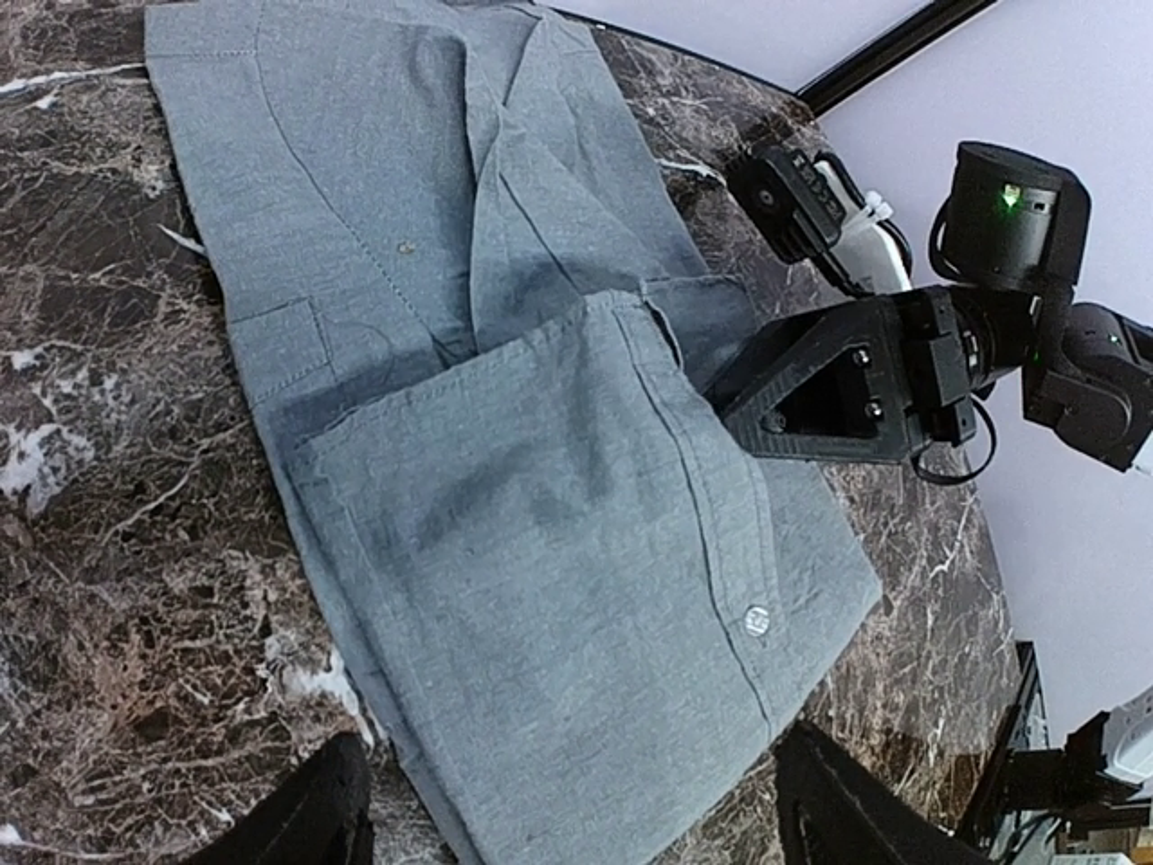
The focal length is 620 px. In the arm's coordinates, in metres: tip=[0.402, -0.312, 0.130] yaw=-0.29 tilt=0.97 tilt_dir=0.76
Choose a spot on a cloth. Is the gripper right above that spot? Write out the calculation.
Cloth: at (582, 602)
Going straight down, the gripper lands at: (375, 716)
Gap right in the image ≈ 0.062 m
Gap up in the image ≈ 0.038 m
Image right, in the arm's axes = (cos(yaw), sin(yaw)) = (cos(-0.29), sin(-0.29)) = (0.958, -0.286)
Image up, in the arm's axes = (-sin(yaw), cos(yaw)) = (0.286, 0.958)
Move = gap right × image right + gap up × image up = 0.062 × (0.958, -0.286) + 0.038 × (0.286, 0.958) = (0.070, 0.019) m
New position = tip + move = (0.402, -0.312) + (0.070, 0.019) = (0.472, -0.293) m
Length of the move = √(0.070² + 0.019²) = 0.073 m
Lined up (within 0.02 m)? 0.073 ≥ 0.02, so no
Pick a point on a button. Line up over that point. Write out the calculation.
Button: at (759, 622)
Going straight down, the gripper lands at: (375, 716)
Gap right in the image ≈ 0.141 m
Gap up in the image ≈ 0.031 m
Image right, in the arm's axes = (cos(yaw), sin(yaw)) = (cos(-0.29), sin(-0.29)) = (0.958, -0.286)
Image up, in the arm's axes = (-sin(yaw), cos(yaw)) = (0.286, 0.958)
Move = gap right × image right + gap up × image up = 0.141 × (0.958, -0.286) + 0.031 × (0.286, 0.958) = (0.144, -0.011) m
New position = tip + move = (0.402, -0.312) + (0.144, -0.011) = (0.546, -0.323) m
Length of the move = √(0.144² + (-0.011)²) = 0.144 m
Already lined up (within 0.02 m)? 0.144 ≥ 0.02, so no
